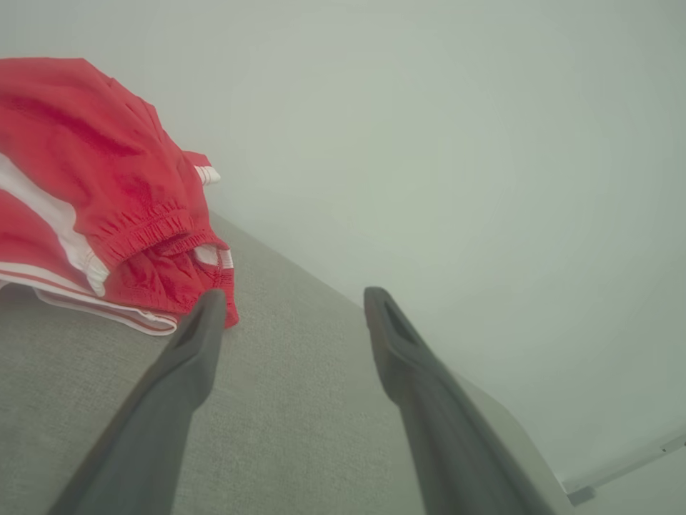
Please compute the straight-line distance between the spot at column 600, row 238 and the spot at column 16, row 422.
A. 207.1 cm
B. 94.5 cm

B. 94.5 cm

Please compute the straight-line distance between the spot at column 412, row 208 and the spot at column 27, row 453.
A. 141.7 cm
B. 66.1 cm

B. 66.1 cm

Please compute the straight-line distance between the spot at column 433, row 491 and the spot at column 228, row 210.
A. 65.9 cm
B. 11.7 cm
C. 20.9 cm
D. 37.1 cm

A. 65.9 cm

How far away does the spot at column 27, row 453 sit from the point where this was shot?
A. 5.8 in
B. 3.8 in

A. 5.8 in

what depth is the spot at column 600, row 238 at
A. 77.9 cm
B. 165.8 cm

A. 77.9 cm

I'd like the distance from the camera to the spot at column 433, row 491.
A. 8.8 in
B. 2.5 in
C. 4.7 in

B. 2.5 in

